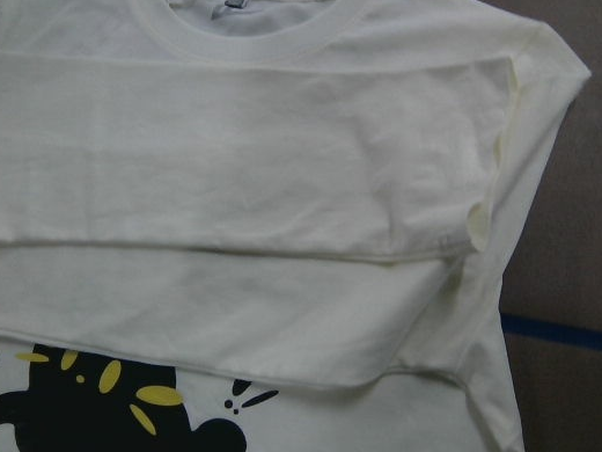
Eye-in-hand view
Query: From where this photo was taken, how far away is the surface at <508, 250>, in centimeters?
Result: 29.6 cm.
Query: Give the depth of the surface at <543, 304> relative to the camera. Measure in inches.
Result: Somewhere near 11.3 in.
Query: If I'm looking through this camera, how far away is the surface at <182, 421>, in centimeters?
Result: That's 30.5 cm.
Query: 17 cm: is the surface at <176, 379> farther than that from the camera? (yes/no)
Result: Yes.
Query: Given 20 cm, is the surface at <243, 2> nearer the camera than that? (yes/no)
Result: No.
